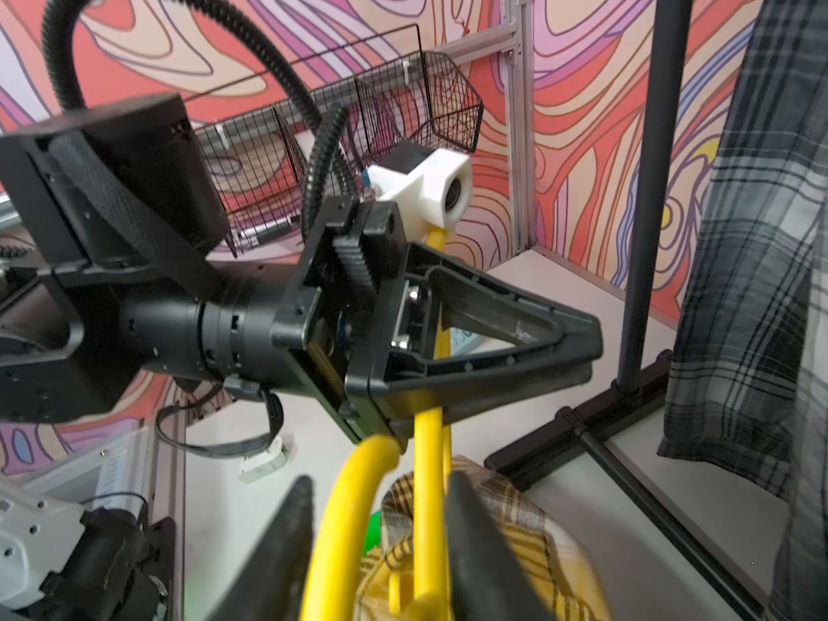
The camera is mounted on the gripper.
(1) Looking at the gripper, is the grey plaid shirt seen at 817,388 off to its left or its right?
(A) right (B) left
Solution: (A) right
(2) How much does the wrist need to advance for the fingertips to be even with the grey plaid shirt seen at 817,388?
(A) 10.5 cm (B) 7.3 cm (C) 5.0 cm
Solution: (B) 7.3 cm
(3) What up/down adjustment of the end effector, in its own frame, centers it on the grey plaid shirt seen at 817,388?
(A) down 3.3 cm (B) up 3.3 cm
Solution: (A) down 3.3 cm
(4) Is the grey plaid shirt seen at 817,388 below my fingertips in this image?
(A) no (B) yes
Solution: (A) no
